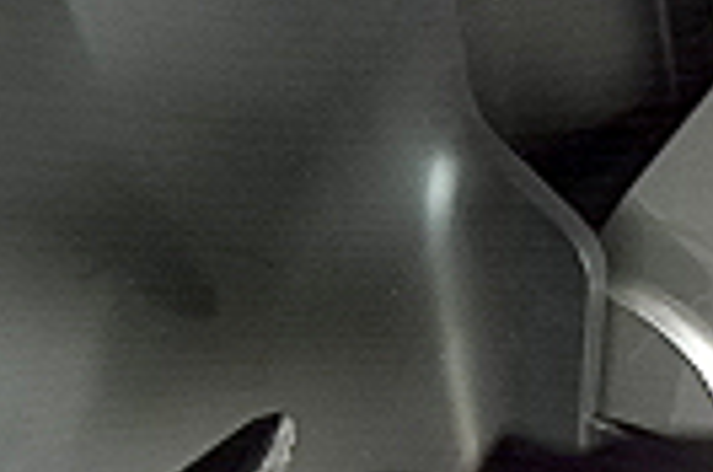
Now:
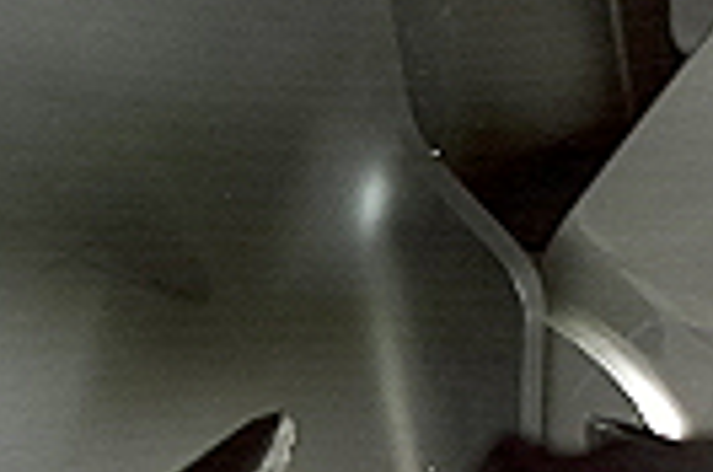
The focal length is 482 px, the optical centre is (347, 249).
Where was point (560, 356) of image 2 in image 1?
[618, 326]
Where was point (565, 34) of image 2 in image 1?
[613, 15]
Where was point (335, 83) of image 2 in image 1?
[402, 70]
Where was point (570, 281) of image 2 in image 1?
[630, 254]
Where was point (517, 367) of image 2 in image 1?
[579, 336]
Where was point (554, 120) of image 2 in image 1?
[602, 101]
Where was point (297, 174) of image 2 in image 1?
[369, 157]
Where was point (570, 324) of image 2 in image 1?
[630, 295]
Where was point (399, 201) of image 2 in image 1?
[462, 181]
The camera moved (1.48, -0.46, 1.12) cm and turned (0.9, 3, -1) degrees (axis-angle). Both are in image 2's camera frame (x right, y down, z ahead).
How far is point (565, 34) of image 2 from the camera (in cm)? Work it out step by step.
In image 1: (613, 15)
Lens distortion: small
With the camera's turn undone = (613, 15) rotated by (-0.9, -3, 1) degrees = (583, 35)
Parallax in x = 583 - 565 = 18 px
Pixels from centre = 583 - 347 = 236 px
Depth = (focal length * move right - pixels from centre * move ahead) / parallax = (482 * 1.48 - 236 * 1.12) / 18 = (713.36 - 264.32) / 18 = 449.04 / 18 = 24.9 cm
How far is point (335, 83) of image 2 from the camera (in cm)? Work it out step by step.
In image 1: (402, 70)
Lens distortion: small
With the camera's turn undone = (402, 70) rotated by (-0.9, -3, 1) degrees = (379, 80)
Parallax in x = 379 - 335 = 44 px
Pixels from centre = 379 - 347 = 32 px
Depth = (focal length * move right - pixels from centre * move ahead) / parallax = (482 * 1.48 - 32 * 1.12) / 44 = (713.36 - 35.84) / 44 = 677.52 / 44 = 15.4 cm
